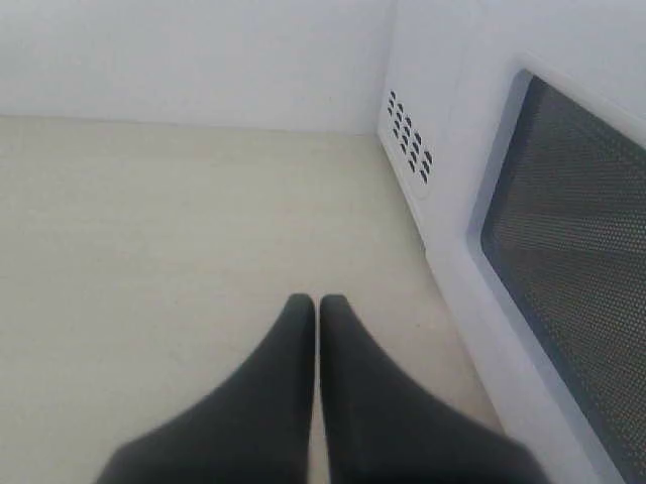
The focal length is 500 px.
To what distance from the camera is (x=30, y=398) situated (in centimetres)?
30.8

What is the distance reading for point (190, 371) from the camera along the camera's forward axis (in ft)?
1.096

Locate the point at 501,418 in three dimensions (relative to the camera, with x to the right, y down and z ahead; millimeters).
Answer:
(114, 126, 317)

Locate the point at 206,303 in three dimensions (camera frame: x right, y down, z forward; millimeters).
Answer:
(-90, 66, 392)

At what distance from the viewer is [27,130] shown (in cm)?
62.8

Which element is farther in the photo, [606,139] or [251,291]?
[251,291]

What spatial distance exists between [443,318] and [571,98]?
0.673 ft

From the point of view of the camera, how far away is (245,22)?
1.945 feet

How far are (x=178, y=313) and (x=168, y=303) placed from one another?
0.049 feet

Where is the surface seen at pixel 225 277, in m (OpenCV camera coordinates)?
(-0.080, 0.049, 0.419)

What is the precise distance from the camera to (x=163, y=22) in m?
0.588

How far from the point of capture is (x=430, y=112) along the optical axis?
448 mm

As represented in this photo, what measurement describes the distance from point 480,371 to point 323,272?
0.495ft

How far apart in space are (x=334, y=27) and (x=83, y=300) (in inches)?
16.38

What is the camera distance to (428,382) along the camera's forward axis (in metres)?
0.342

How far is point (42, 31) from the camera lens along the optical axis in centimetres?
58.7

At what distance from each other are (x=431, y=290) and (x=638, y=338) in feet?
0.705

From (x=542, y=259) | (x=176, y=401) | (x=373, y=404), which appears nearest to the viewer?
(x=373, y=404)

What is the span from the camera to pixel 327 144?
0.666 metres

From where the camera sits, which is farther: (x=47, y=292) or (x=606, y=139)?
(x=47, y=292)

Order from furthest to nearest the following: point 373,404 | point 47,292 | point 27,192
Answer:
point 27,192 → point 47,292 → point 373,404

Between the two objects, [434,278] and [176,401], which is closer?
[176,401]

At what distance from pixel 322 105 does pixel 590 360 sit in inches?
19.19
